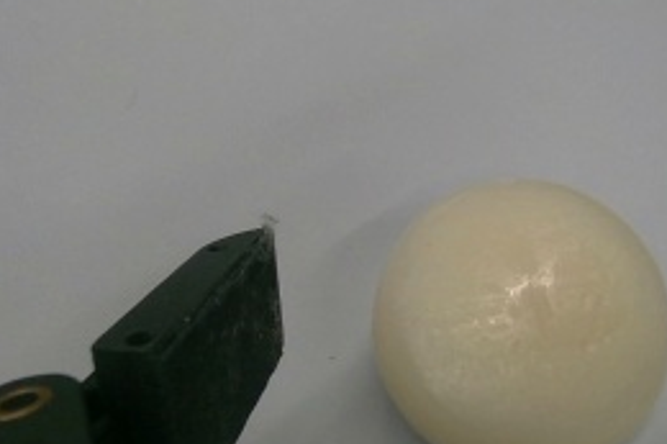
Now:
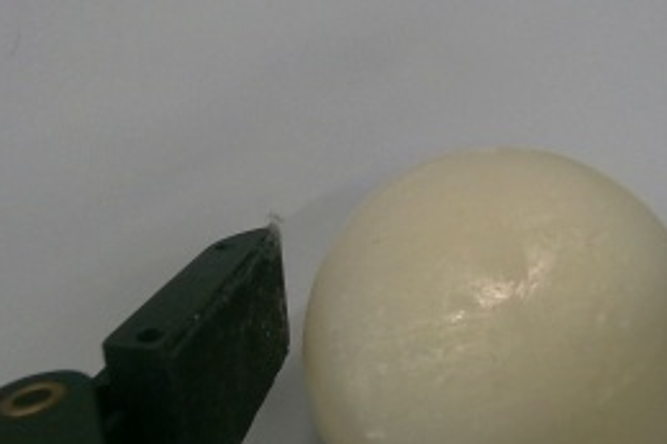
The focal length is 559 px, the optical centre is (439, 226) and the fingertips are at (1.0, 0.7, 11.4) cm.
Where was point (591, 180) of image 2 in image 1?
[584, 203]
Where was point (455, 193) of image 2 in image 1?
[483, 211]
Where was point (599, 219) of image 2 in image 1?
[590, 231]
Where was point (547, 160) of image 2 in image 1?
[551, 188]
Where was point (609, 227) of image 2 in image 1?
[597, 236]
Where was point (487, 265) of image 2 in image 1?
[508, 262]
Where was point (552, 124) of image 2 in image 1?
[556, 162]
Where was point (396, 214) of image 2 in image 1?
[440, 225]
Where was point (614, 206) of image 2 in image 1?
[602, 222]
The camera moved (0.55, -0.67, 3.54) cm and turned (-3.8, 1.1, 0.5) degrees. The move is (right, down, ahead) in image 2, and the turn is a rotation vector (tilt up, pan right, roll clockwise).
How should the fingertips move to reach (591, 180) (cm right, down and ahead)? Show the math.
Same point in image 1: (584, 203)
Lens distortion: small
With the camera's turn undone = (584, 203) rotated by (3.8, -1.1, -0.5) degrees = (573, 165)
Disparity in x = 573 − 591 = -18 px
Pixels from centre = 573 − 439 = 134 px
Depth = (focal length × move right − pixels from centre × move ahead) / disparity = (559 × 0.55 − 134 × 3.54) / (-18) = (307.45 − 474.36) / (-18) = -166.91 / (-18) = 9.3 cm
Right of the camera = (x − centre x) × depth / focal length = (591 − 439) × 9.3 / 559 = 2.5 cm
Down from the camera = (y − centre y) × depth / focal length = (180 − 226) × 9.3 / 559 = -0.8 cm
From the fingertips = (right, down, depth) − fingertips = (2.5, -0.8, 9.3) − (1.0, 0.7, 11.4) = (1.5, -1.5, -2.1) cm
Between the fingers? no
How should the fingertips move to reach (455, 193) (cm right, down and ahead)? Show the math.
Same point in image 1: (483, 211)
Lens distortion: small
With the camera's turn undone = (483, 211) rotated by (3.8, -1.1, -0.5) degrees = (472, 173)
Disparity in y = 173 − 193 = -20 px
Pixels from centre = 173 − 226 = -53 px
Depth = (focal length × move down − pixels from centre × move ahead) / disparity = (559 × (-0.67) − (-53) × 3.54) / (-20) = (-374.53 − (-187.62)) / (-20) = -186.91 / (-20) = 9.3 cm
Right of the camera = (x − centre x) × depth / focal length = (455 − 439) × 9.3 / 559 = 0.3 cm
Down from the camera = (y − centre y) × depth / focal length = (193 − 226) × 9.3 / 559 = -0.5 cm
From the fingertips = (right, down, depth) − fingertips = (0.3, -0.5, 9.3) − (1.0, 0.7, 11.4) = (-0.7, -1.2, -2.1) cm
Between the fingers? no
